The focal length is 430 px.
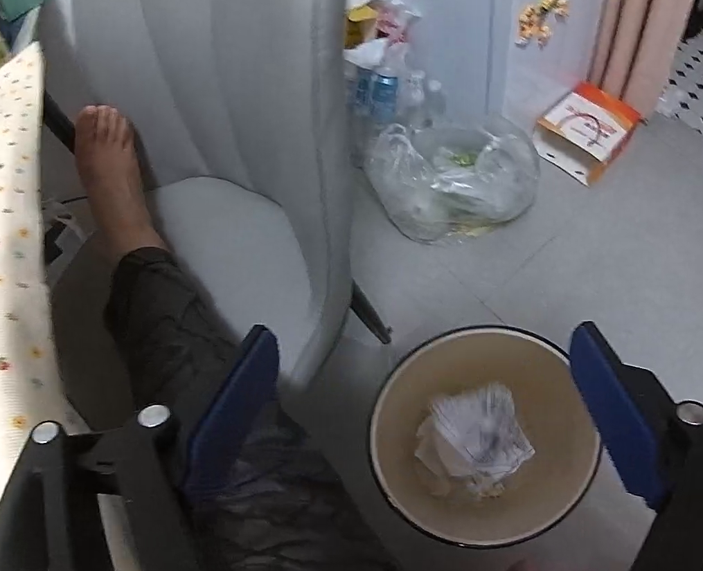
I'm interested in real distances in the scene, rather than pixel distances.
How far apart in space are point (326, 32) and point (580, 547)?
91.5 centimetres

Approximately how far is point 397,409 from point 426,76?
82.9 cm

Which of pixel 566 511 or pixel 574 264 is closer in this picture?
pixel 566 511

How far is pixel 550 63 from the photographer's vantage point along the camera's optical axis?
83.9 cm

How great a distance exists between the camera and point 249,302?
49.5cm

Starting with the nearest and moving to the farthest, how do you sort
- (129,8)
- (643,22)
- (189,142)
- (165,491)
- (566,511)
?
(165,491)
(566,511)
(129,8)
(189,142)
(643,22)

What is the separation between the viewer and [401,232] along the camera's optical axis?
39.67 inches

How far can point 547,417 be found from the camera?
0.523 metres

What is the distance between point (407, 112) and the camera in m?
0.912

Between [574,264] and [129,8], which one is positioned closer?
[129,8]

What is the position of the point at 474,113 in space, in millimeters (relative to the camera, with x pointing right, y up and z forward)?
(294, 414, 940)

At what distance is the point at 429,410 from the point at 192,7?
24.58 inches

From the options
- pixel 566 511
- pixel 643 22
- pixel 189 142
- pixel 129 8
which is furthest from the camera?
pixel 643 22

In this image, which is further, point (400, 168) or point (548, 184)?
point (548, 184)

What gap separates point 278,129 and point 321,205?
0.090 metres

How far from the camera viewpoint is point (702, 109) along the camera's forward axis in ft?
3.354

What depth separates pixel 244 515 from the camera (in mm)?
259

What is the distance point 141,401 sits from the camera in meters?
0.360

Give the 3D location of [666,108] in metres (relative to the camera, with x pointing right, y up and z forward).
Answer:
(1.051, 0.568, 1.049)

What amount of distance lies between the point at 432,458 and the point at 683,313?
693mm

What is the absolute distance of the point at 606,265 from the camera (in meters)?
0.875

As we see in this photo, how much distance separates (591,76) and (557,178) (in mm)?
376

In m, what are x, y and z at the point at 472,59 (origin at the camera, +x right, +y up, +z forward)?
(0.258, 0.499, 0.819)
